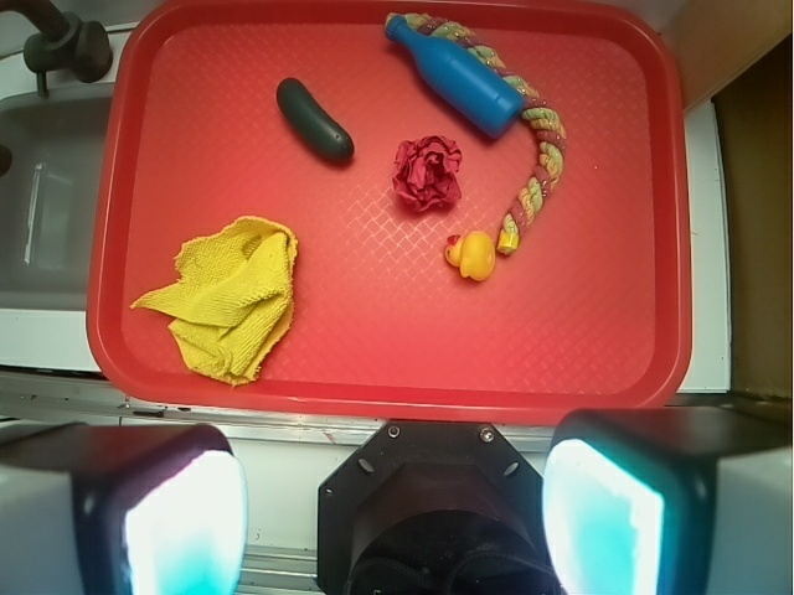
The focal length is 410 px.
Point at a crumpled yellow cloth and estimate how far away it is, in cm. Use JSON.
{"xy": [230, 298], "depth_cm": 25.7}
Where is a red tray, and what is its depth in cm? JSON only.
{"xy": [372, 347], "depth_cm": 27.9}
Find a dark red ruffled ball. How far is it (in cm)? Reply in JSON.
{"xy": [426, 172], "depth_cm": 24.7}
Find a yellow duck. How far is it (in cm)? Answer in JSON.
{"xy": [472, 255], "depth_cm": 25.7}
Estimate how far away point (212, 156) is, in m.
0.291
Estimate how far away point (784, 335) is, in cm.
23.2
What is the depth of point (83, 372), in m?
0.286
